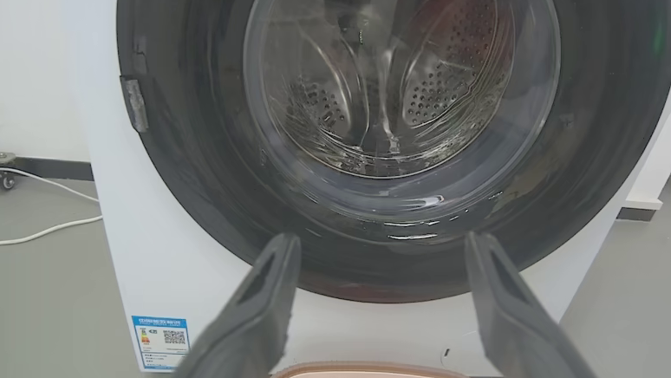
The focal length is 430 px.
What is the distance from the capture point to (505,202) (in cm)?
44.8

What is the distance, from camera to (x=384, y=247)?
47.4 centimetres

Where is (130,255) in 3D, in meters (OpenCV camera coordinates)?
(-0.240, 0.079, 0.526)

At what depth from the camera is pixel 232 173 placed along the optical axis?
0.448 metres

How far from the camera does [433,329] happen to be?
1.937ft

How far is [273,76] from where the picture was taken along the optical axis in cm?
46.1

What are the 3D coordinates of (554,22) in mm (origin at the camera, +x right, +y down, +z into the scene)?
(199, -153, 373)

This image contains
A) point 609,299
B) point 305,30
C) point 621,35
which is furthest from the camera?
point 609,299

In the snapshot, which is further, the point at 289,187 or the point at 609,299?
the point at 609,299

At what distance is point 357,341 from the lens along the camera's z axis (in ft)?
1.965

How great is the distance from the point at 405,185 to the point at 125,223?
32.4cm

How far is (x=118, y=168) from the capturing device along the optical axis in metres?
0.468

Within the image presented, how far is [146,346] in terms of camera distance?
1.985 feet

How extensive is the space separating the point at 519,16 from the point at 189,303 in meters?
0.510

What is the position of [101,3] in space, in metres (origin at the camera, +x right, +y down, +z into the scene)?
(-0.197, -0.156, 0.391)

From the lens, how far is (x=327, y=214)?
1.600 ft

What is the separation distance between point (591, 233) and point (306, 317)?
39.3cm

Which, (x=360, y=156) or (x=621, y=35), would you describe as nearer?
(x=621, y=35)

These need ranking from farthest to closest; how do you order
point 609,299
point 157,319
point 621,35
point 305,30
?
point 609,299 → point 157,319 → point 305,30 → point 621,35

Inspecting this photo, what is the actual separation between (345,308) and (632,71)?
426 millimetres

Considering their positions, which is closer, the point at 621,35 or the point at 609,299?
the point at 621,35

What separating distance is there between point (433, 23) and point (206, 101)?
237 mm

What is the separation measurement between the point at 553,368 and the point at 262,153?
0.431 m
